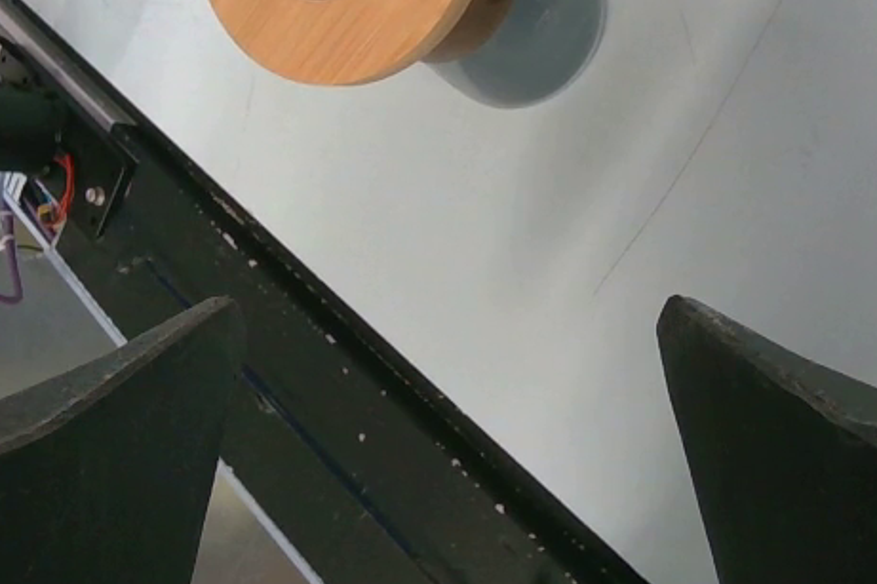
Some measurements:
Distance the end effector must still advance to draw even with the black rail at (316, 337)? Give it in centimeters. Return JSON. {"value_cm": 14.4}
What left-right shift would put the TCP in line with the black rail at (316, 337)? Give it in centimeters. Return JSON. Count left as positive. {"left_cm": 8.1}
